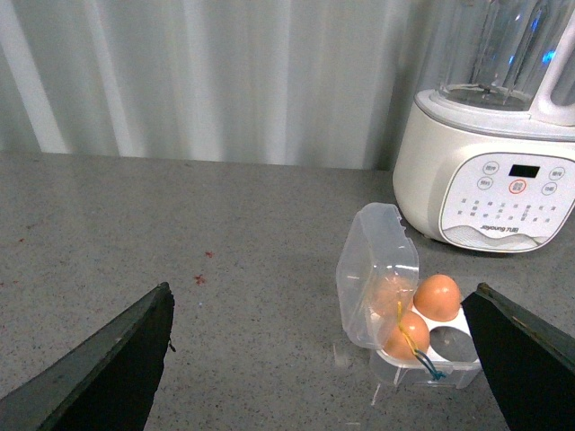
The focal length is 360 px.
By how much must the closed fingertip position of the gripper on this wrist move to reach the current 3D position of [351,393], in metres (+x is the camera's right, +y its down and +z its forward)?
(0.045, 0.124, 0.198)

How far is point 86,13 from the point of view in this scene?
1.892ft

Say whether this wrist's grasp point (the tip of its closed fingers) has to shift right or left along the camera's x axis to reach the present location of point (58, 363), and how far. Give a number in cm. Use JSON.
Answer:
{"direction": "left", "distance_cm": 5.3}

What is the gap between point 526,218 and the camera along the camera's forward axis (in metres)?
0.418

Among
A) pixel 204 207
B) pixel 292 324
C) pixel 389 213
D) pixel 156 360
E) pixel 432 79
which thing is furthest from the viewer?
pixel 204 207

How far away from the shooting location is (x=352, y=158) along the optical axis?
677mm

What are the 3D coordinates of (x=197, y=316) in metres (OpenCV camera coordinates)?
(-0.092, 0.098, 0.365)

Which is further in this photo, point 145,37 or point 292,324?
point 145,37

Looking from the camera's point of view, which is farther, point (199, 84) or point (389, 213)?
point (199, 84)

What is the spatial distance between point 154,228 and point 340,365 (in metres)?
0.315

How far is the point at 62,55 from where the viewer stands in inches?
24.21

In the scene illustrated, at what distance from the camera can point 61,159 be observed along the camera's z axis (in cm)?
70.5

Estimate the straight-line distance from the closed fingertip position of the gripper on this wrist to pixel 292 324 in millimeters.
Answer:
272

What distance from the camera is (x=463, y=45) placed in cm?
46.0

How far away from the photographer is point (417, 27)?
0.569 meters

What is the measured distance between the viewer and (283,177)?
67.0cm

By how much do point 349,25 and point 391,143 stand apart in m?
0.213

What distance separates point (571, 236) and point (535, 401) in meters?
0.584

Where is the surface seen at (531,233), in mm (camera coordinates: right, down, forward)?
(294, 15, 428)

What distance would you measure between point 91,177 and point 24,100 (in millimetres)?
206

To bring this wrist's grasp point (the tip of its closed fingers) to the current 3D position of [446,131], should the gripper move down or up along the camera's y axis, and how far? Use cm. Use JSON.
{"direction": "up", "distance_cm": 12.4}

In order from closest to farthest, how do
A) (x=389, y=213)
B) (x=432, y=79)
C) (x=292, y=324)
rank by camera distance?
(x=389, y=213) → (x=292, y=324) → (x=432, y=79)

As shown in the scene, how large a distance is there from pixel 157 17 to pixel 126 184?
0.914 feet

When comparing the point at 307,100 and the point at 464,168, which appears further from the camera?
the point at 307,100

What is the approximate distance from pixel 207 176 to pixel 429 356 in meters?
0.490

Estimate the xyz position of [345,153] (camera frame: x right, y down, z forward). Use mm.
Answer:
(109, -127, 672)

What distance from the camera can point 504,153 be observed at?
1.250 feet
